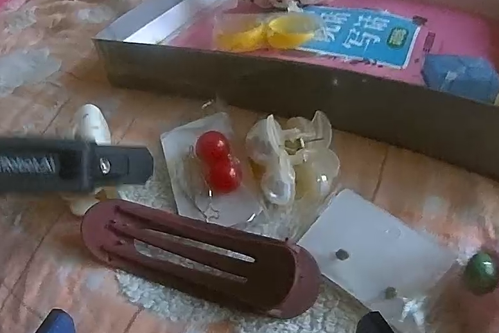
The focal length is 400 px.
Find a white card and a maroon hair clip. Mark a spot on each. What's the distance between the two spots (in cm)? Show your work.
White card: at (379, 256), depth: about 15.4 cm
Maroon hair clip: at (200, 260), depth: about 16.8 cm
Gap in the image plane: about 7.5 cm
Depth gap = 16.8 - 15.4 = 1.4 cm
Total distance = sqrt(gap in the image plane^2 + depth gap^2) = sqrt(7.5^2 + 1.4^2) = 7.6 cm
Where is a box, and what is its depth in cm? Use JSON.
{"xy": [347, 99], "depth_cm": 18.1}
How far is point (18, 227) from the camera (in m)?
0.21
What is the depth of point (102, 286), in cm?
17.7
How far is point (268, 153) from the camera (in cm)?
17.7
